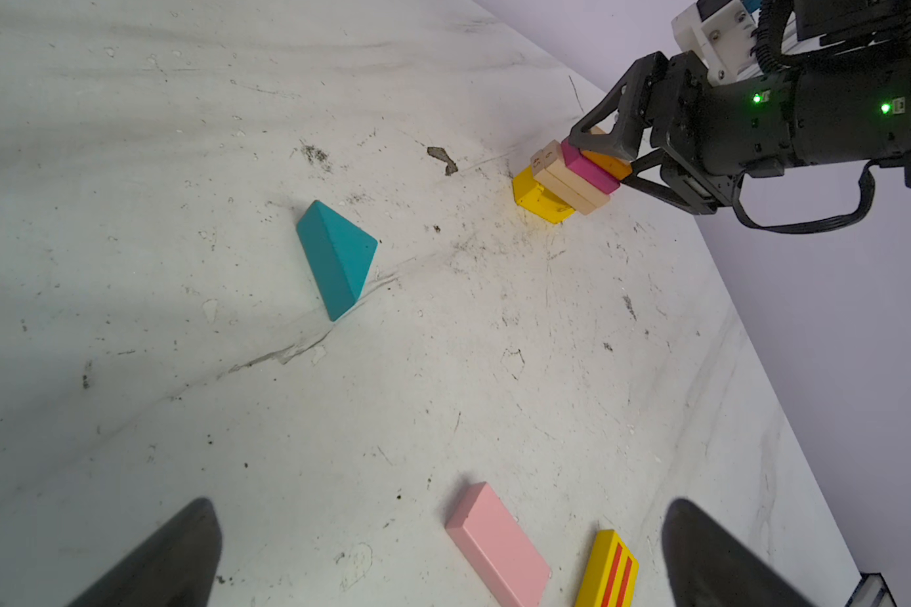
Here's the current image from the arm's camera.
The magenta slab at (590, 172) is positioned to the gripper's right.
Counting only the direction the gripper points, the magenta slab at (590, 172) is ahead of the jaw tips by 32.1 cm.
